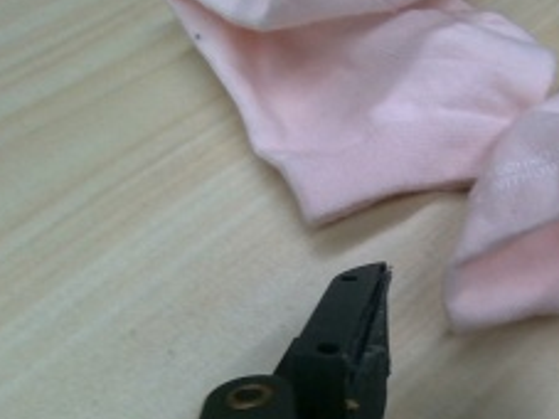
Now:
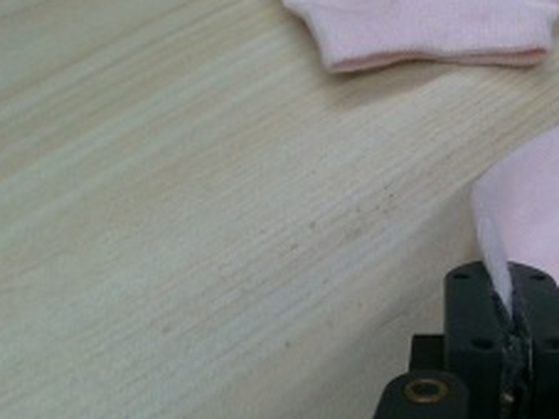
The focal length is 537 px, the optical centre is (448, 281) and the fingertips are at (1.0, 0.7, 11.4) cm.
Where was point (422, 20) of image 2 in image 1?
[400, 157]
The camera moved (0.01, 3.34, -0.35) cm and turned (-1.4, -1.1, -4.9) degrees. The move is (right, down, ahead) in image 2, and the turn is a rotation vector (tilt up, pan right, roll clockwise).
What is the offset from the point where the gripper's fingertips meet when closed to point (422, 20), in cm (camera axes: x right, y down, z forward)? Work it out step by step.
Same point in image 1: (400, 157)
Lens distortion: small
Without the rotation = (400, 157) rotated by (1.4, 1.1, 4.9) degrees = (421, 140)
Shift in y = 140 − 20 = 120 px
Pixels from centre = 140 − 281 = -141 px
Depth = (focal length × move down − pixels from centre × move ahead) / shift = (537 × 3.34 − (-141) × (-0.35)) / 120 = (1793.58 − 49.35) / 120 = 1744.23 / 120 = 14.5 cm
Right of the camera = (x − centre x) × depth / focal length = (422 − 448) × 14.5 / 537 = -0.7 cm
Down from the camera = (y − centre y) × depth / focal length = (20 − 281) × 14.5 / 537 = -7.0 cm
From the fingertips = (right, down, depth) − fingertips = (-0.7, -7.0, 14.5) − (1.0, 0.7, 11.4) = (-1.7, -7.7, 3.1) cm
Between the fingers? no
